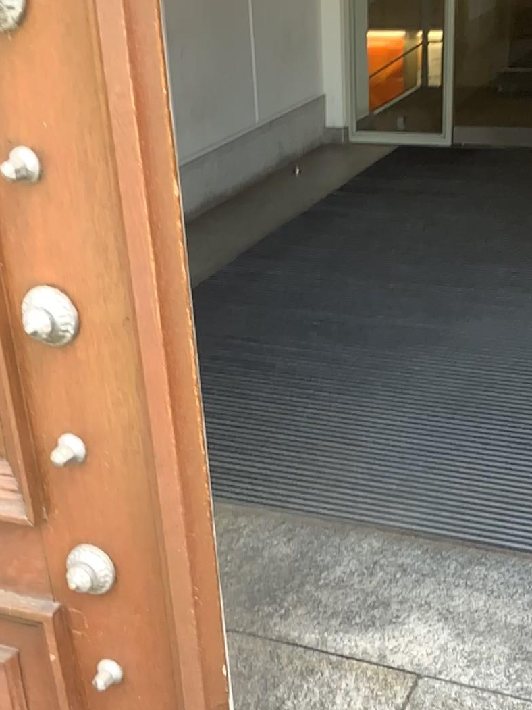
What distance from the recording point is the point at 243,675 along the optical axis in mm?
2180

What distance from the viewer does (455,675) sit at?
2.14 m

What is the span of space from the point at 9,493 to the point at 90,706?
1.00 ft

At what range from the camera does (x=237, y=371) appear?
145 inches

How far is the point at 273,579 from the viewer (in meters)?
2.49

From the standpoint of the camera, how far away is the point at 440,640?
7.39ft

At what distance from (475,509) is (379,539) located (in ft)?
0.95

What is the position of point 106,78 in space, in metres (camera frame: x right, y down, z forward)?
(-0.14, -0.24, 0.95)

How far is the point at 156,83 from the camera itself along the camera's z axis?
0.93 metres

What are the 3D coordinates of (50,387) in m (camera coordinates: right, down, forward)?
(-0.23, 0.03, 1.15)

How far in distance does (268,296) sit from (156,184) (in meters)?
3.36

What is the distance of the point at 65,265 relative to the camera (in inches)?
42.4

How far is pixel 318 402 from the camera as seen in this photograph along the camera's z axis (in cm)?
340

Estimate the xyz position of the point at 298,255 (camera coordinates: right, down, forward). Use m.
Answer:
(0.14, -0.43, 4.75)

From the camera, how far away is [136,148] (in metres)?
0.96
